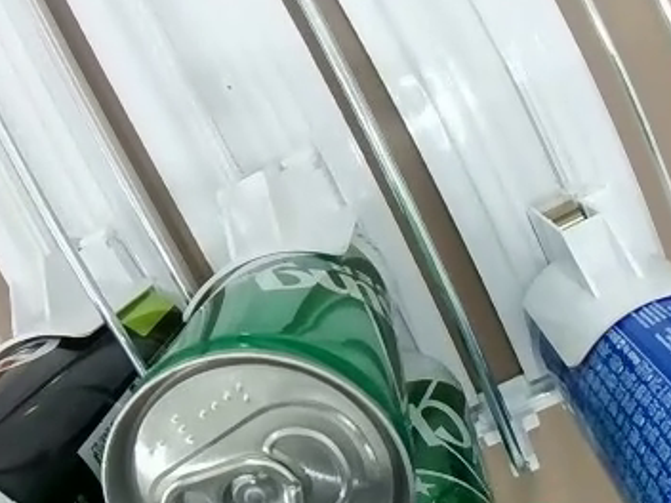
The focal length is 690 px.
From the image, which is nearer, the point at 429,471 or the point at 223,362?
the point at 223,362

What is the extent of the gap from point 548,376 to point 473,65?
0.363 ft

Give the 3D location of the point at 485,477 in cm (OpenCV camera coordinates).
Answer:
(3.7, 5.4, 15.9)

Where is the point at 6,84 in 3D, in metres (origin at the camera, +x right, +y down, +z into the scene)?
(-0.114, -0.062, 0.221)

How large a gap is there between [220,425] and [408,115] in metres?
0.143

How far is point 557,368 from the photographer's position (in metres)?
0.190

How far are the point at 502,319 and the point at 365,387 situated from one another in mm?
141

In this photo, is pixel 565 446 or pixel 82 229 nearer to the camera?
pixel 82 229

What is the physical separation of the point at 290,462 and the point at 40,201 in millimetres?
165

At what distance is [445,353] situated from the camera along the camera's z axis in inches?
9.18

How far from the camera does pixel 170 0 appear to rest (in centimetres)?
21.4

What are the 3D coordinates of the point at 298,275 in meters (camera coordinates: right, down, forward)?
(-0.007, 0.005, 0.139)

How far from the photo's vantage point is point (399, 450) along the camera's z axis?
0.328 ft

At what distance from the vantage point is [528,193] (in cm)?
22.2

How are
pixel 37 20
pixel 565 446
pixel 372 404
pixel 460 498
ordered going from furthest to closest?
pixel 565 446, pixel 37 20, pixel 460 498, pixel 372 404

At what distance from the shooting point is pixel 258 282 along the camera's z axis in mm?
135

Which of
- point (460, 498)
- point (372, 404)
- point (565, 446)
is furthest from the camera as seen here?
point (565, 446)

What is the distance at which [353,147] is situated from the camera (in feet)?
0.725

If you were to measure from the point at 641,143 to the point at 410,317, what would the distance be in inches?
4.04

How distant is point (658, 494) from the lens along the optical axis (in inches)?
4.50

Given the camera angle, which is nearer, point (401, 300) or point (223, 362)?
point (223, 362)

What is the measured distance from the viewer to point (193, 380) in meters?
0.102

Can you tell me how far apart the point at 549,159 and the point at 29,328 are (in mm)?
168
